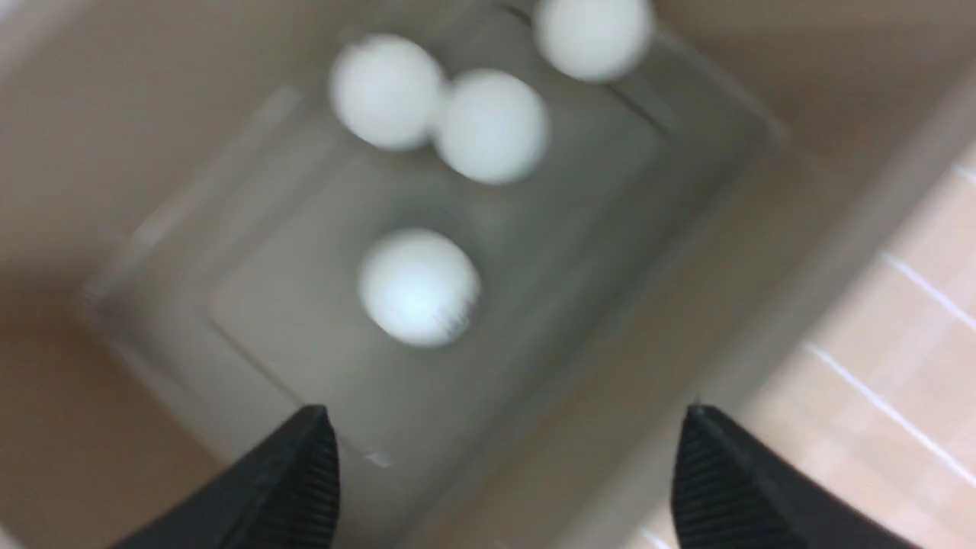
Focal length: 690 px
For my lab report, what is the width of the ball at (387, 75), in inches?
approx. 1.7 inches
